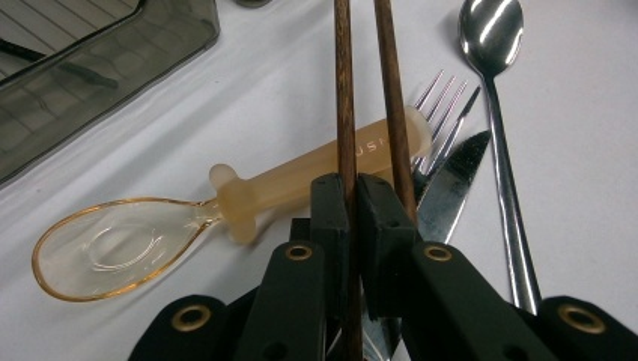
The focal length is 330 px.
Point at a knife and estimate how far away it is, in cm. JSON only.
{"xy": [453, 181], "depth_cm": 13.0}
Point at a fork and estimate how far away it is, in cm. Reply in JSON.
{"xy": [438, 130], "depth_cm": 14.7}
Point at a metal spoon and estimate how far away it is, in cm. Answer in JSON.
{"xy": [491, 45], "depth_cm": 16.6}
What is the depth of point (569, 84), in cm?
17.2
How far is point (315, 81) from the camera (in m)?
0.15
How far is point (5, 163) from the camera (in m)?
0.11
